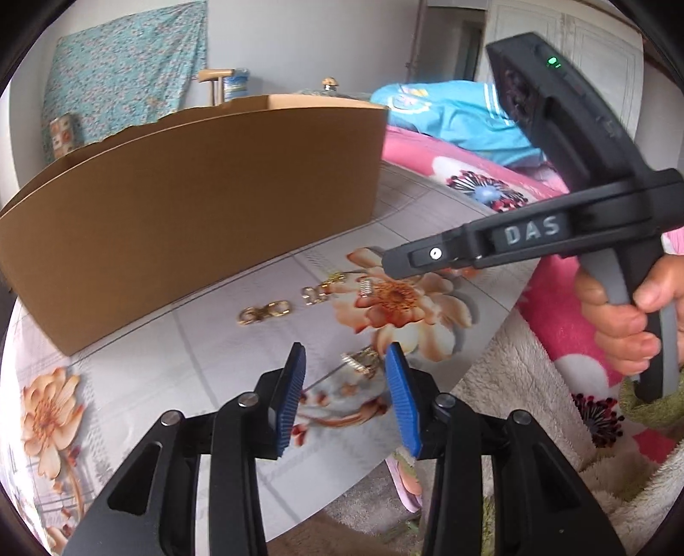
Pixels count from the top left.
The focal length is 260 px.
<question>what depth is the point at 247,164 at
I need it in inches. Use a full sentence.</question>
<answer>From where the picture was taken, the point at 247,164 is about 5.9 inches away.</answer>
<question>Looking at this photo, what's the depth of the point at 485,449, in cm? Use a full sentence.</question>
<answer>From where the picture was taken, the point at 485,449 is about 6.0 centimeters away.</answer>
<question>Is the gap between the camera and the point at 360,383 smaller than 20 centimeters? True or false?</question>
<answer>True</answer>
